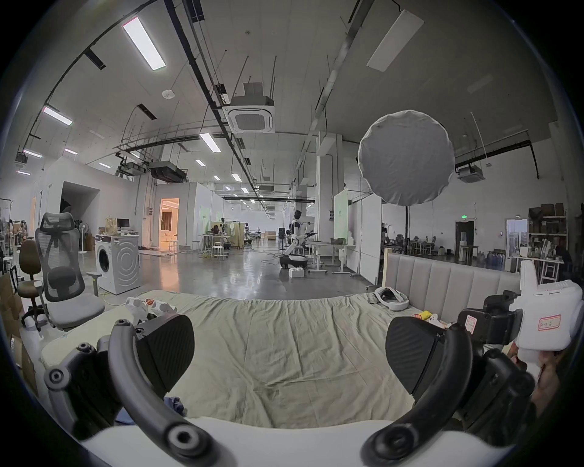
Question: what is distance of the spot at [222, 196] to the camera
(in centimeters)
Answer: Approximately 775.2 cm

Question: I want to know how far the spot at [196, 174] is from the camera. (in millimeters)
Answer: Approximately 7028 mm

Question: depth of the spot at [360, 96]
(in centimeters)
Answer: Approximately 378.5 cm

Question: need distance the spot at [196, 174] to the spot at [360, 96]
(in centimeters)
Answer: Approximately 739.3 cm

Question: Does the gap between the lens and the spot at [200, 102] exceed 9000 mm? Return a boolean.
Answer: False

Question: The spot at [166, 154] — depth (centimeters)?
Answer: Approximately 561.7 cm

